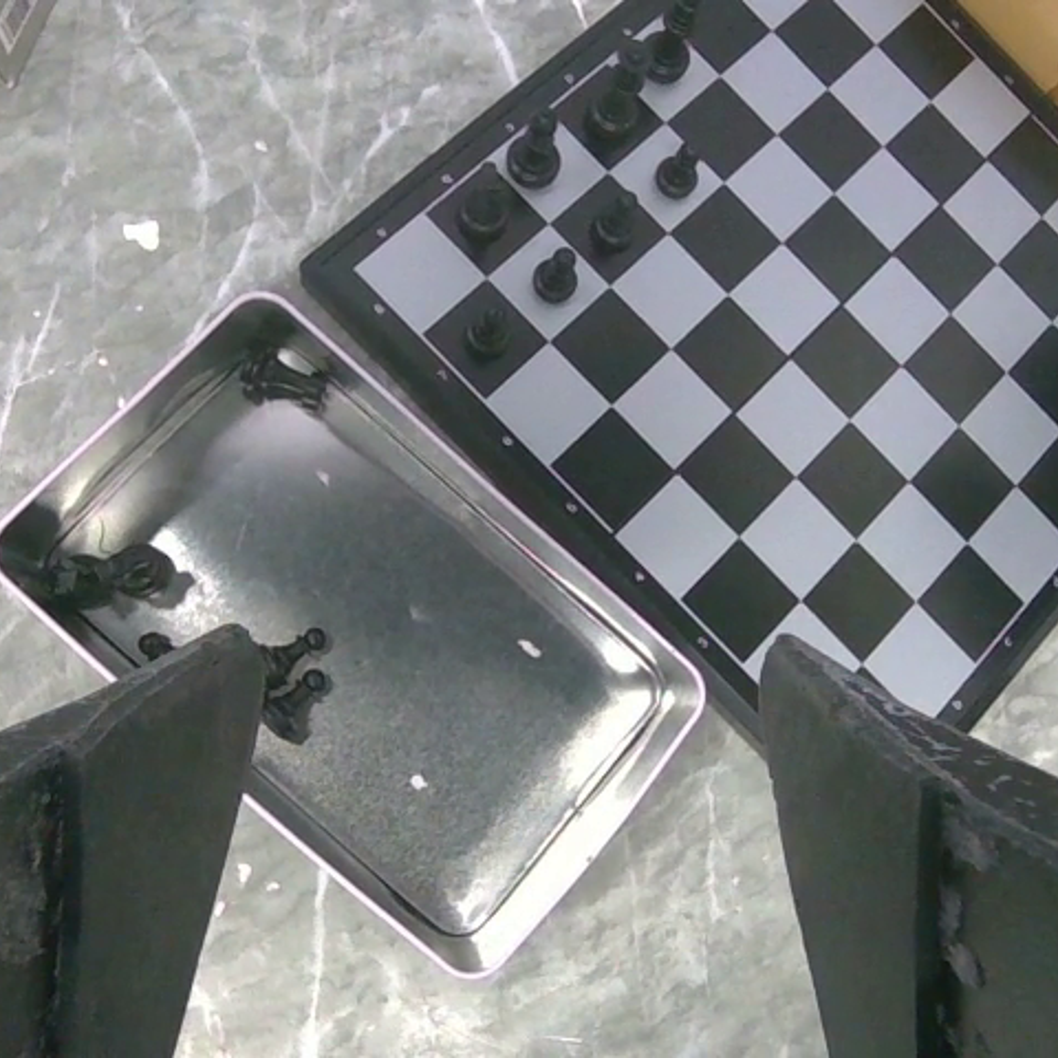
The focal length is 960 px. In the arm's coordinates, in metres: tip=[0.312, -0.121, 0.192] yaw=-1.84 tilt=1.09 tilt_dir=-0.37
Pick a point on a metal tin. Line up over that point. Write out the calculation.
Metal tin: at (505, 715)
Going straight down, the gripper lands at: (435, 686)
Gap right in the picture ≈ 0.024 m
Gap up in the picture ≈ -0.010 m
Picture right, in the arm's axes = (cos(yaw), sin(yaw)) = (cos(-1.84), sin(-1.84)) = (-0.266, -0.964)
Picture up, in the arm's axes = (-sin(yaw), cos(yaw)) = (0.964, -0.266)
Move = gap right × picture right + gap up × picture up = 0.024 × (-0.266, -0.964) + (-0.010) × (0.964, -0.266) = (-0.016, -0.020) m
Goal = tip + move = (0.312, -0.121) + (-0.016, -0.020) = (0.296, -0.141) m
Length of the move = √((-0.016)² + (-0.020)²) = 0.026 m
Lined up before the move (within 0.02 m)? 0.026 ≥ 0.02, so no
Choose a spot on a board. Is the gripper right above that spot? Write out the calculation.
Board: at (856, 402)
Going straight down, the gripper lands at: (435, 686)
Gap right in the picture ≈ 0.152 m
Gap up in the picture ≈ 0.105 m
Picture right, in the arm's axes = (cos(yaw), sin(yaw)) = (cos(-1.84), sin(-1.84)) = (-0.266, -0.964)
Picture up, in the arm's axes = (-sin(yaw), cos(yaw)) = (0.964, -0.266)
Move = gap right × picture right + gap up × picture up = 0.152 × (-0.266, -0.964) + 0.105 × (0.964, -0.266) = (0.061, -0.174) m
Goal = tip + move = (0.312, -0.121) + (0.061, -0.174) = (0.373, -0.295) m
Length of the move = √(0.061² + (-0.174)²) = 0.184 m
Lined up (within 0.02 m)? 0.184 ≥ 0.02, so no
